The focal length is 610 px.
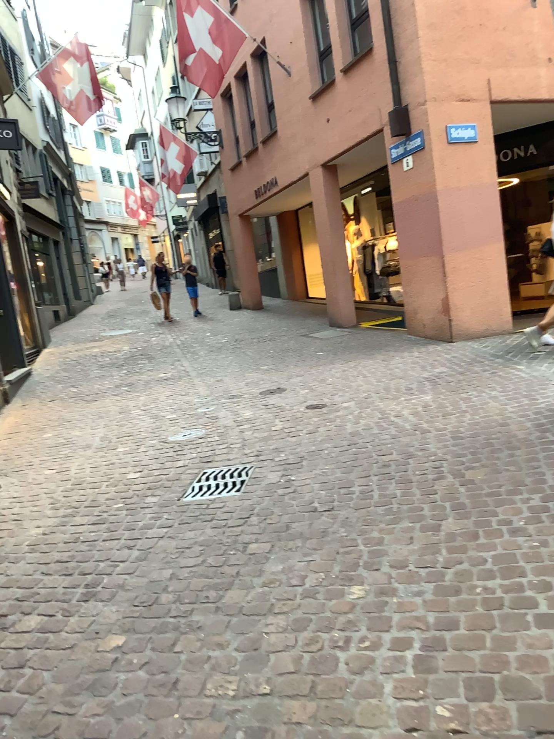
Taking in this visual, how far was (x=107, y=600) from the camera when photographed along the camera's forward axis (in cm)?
261

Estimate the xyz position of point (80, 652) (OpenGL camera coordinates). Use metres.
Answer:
(-0.72, -1.08, -2.28)

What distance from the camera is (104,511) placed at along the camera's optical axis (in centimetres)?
361

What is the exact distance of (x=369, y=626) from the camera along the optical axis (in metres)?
2.13

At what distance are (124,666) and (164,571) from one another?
632mm

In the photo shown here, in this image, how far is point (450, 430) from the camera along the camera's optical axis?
4141 mm

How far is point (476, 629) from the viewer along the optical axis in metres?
2.02

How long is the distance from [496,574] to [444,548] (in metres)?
0.29

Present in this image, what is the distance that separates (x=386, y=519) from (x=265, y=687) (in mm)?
1182

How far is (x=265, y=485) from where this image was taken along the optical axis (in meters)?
3.65

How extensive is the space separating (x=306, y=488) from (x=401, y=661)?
1610 mm

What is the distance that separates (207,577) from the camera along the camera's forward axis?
105 inches

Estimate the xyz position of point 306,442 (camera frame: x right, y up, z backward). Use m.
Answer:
(0.22, -0.57, -4.39)

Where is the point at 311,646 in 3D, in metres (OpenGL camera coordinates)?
(0.12, -0.96, -2.08)

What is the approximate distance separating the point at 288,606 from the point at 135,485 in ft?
6.27

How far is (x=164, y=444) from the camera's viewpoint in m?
4.80

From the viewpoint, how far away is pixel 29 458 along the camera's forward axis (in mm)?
4824
